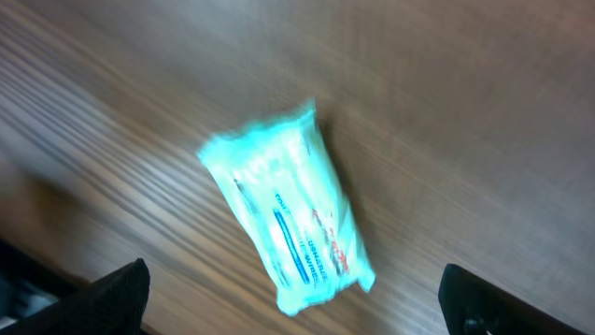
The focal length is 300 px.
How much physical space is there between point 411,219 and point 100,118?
236mm

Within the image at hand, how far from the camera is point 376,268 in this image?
0.695 feet

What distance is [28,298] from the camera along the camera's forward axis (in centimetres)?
27.0

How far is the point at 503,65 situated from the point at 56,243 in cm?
37.2

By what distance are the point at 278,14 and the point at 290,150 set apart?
0.271 feet

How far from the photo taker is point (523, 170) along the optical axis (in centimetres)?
17.7

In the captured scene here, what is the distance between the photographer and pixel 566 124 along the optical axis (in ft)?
0.55

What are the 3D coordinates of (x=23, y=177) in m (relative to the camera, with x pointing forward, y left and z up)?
(0.260, 0.239, -0.009)

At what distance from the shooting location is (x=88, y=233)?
261mm

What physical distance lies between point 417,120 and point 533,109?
6.1 cm

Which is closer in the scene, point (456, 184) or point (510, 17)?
point (510, 17)

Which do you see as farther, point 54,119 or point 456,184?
point 54,119

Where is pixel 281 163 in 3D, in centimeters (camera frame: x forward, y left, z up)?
(17.8, 0.9, 0.2)

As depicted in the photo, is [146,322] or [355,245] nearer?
[355,245]

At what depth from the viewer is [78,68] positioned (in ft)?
0.72

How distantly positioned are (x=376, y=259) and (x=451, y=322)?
0.405 ft

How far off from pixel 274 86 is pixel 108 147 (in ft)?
0.47

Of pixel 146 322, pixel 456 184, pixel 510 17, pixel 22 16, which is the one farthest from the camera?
pixel 146 322

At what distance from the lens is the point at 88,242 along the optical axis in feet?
0.86

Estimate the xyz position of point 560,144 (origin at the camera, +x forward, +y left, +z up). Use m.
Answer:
(0.170, -0.148, 0.013)

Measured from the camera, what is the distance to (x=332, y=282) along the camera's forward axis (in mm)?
183

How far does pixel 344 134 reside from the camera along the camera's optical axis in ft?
0.63

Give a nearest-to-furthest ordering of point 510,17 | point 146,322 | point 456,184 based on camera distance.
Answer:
point 510,17, point 456,184, point 146,322
